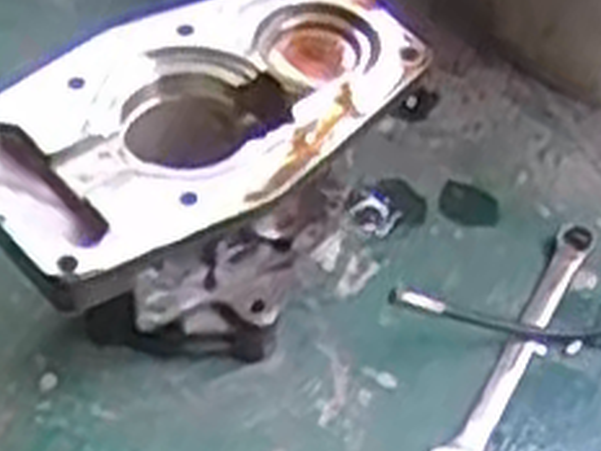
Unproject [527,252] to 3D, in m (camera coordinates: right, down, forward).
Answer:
(0.112, 0.013, 0.708)

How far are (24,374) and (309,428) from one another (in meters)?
0.130

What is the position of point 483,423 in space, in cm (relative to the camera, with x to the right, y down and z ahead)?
(8.2, 8.9, 64.4)

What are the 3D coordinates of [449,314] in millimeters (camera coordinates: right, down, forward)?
(68, 41, 656)

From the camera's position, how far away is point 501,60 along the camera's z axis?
2.554 feet

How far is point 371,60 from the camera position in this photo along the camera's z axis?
631 mm

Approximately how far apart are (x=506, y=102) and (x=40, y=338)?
278 mm

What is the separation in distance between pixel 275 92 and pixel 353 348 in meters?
0.126

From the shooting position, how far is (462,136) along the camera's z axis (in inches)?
29.82

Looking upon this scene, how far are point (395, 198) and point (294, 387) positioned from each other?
0.127 m

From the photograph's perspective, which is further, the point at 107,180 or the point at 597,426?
the point at 597,426

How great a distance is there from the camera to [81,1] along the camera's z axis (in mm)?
816

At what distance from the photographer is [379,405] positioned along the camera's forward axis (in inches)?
25.61

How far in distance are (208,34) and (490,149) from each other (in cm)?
18.7

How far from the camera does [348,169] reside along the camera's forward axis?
0.740 metres

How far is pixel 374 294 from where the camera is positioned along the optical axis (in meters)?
0.682

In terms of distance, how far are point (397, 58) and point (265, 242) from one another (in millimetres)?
98

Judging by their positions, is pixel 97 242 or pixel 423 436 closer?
pixel 97 242

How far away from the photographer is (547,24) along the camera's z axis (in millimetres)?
777

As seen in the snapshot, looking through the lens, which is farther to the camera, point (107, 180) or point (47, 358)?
point (47, 358)

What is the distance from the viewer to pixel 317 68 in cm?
62.4
